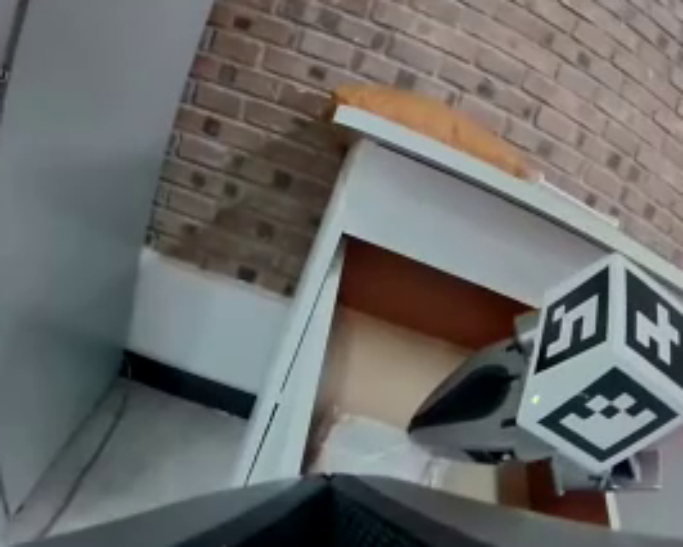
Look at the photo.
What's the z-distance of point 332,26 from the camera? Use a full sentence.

The range from the camera to point 332,26 is 0.75 meters.

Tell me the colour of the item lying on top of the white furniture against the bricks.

Orange.

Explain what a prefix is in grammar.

A prefix is a group of letters added to the start of a word to change its meaning.

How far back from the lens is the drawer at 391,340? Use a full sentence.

The camera is separated from the drawer at 391,340 by 0.46 meters.

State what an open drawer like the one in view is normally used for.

Storing things.

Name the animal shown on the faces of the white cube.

No animal; they show black-and-white square markers.

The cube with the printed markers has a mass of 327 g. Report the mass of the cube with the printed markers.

The cube with the printed markers has a mass of 327 g.

